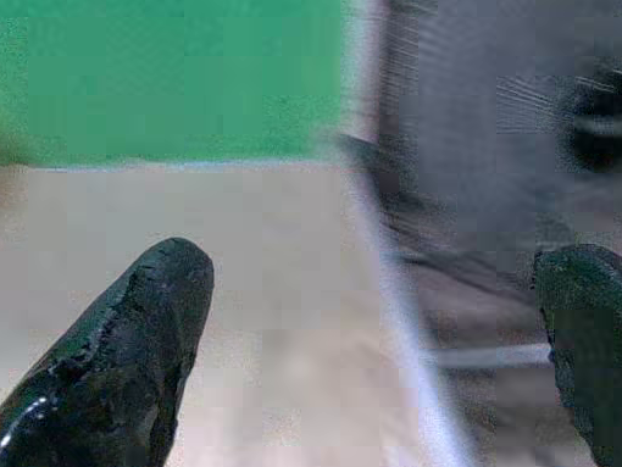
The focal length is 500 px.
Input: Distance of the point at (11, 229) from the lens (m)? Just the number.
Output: 0.272
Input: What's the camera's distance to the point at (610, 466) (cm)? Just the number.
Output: 7.2
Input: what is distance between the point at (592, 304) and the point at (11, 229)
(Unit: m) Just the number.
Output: 0.284
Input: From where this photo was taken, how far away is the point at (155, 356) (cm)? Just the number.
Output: 7.3
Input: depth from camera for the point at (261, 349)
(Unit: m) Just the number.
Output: 0.204
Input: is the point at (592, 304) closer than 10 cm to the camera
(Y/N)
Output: Y
